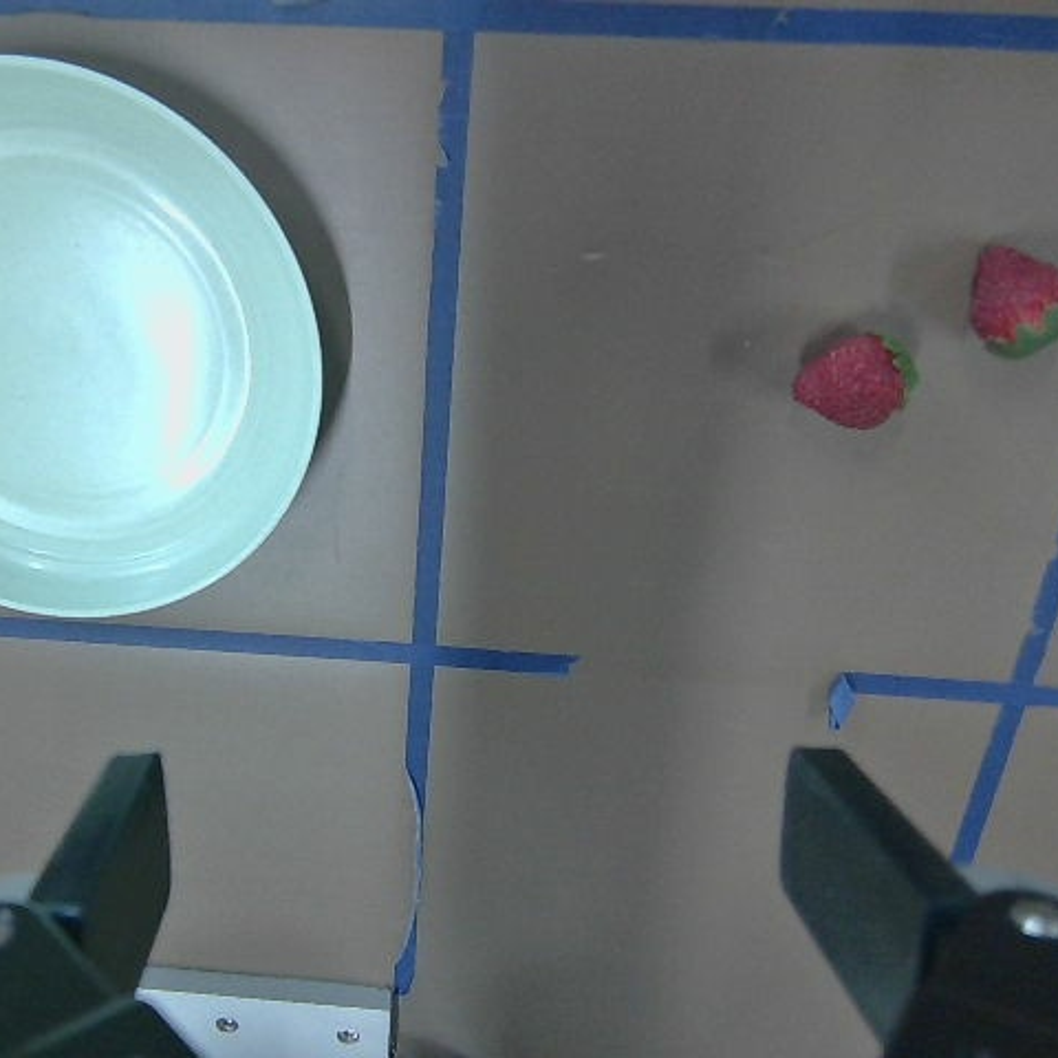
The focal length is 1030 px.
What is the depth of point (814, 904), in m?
0.13
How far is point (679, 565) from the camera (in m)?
0.40
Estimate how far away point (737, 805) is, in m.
0.44
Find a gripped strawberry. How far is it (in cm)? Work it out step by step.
Position in the image: (858, 384)
Edge pixels: (819, 356), (902, 405)
Size in pixels = √((902 - 819)² + (405 - 356)²) = 96 px
Actual size ≈ 3.1 cm
Distance from the camera = focal length · actual size / size in pixels = 1030 · 3.1 / 96 = 33.3 cm
